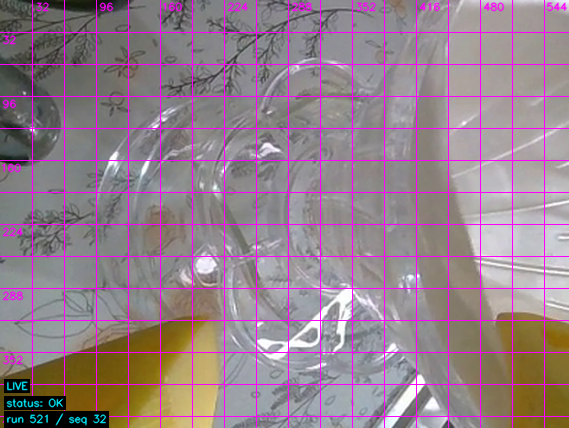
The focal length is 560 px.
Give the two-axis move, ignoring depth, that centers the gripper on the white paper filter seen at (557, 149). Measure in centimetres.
right 5.7 cm, then up 0.0 cm
